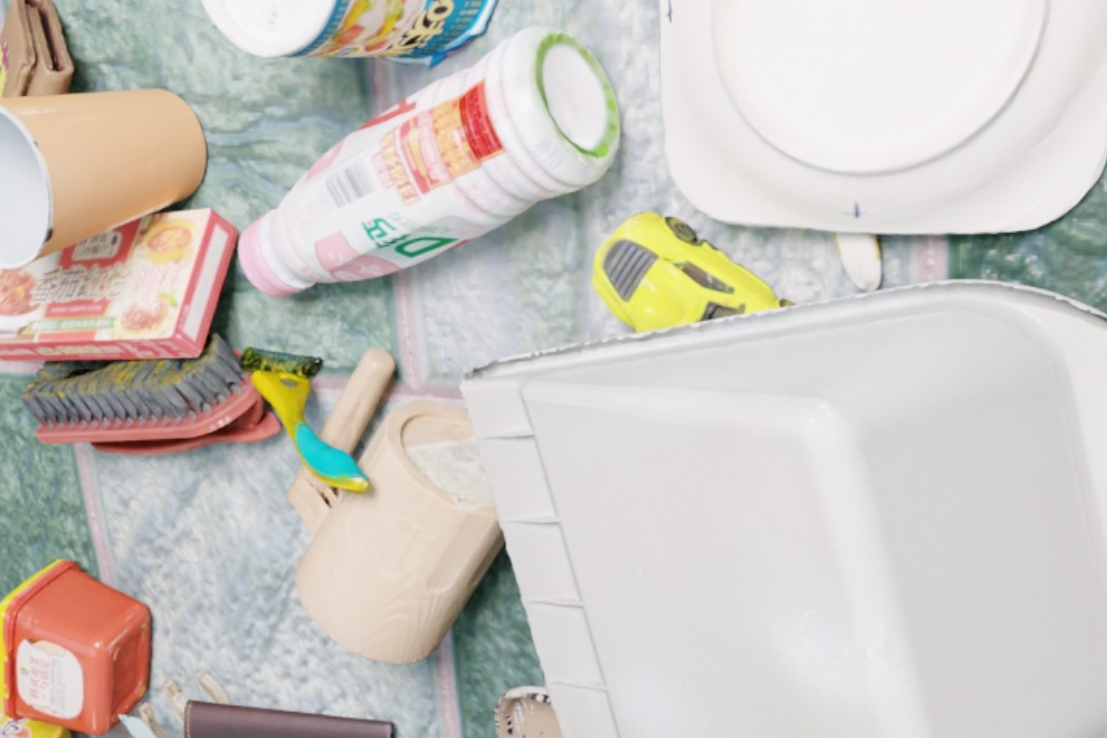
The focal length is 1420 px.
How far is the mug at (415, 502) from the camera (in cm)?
70.3
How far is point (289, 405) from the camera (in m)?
0.673
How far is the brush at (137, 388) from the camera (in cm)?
78.1
